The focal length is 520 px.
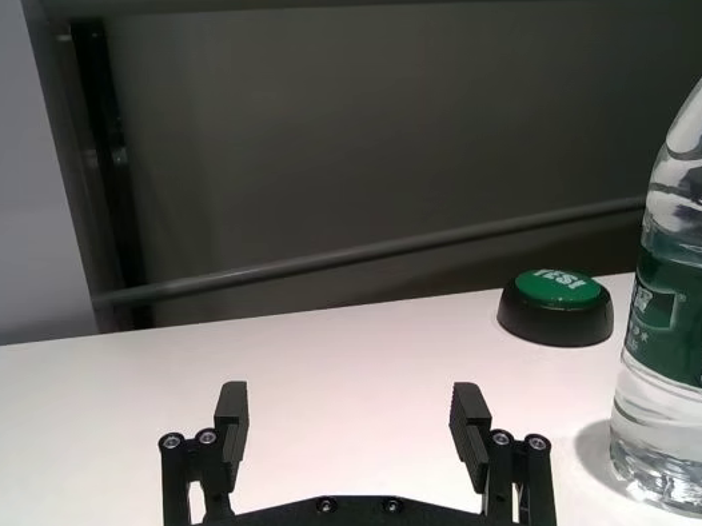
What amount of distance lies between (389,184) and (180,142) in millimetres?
357

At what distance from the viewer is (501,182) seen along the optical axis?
0.99 m

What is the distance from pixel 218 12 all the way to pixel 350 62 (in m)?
0.21

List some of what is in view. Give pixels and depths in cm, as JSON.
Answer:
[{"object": "bottle", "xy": [694, 283], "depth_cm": 22.7}]

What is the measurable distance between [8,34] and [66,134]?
0.09m

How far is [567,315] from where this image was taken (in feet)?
1.29

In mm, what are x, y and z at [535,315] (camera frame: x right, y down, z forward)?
(141, 40, 407)

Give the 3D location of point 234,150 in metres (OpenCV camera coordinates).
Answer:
(-0.186, -0.180, 0.822)

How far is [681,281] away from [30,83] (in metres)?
0.45

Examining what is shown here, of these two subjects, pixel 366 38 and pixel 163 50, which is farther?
pixel 366 38

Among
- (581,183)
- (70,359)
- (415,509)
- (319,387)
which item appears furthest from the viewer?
(581,183)

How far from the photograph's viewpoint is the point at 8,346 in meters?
0.42

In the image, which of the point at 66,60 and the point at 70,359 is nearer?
the point at 70,359

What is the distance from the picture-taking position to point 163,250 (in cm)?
84.4

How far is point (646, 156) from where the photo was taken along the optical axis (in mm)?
1066

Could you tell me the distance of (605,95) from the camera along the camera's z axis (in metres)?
0.99

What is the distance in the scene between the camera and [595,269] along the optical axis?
3.683 ft

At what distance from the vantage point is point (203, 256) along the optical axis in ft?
2.84
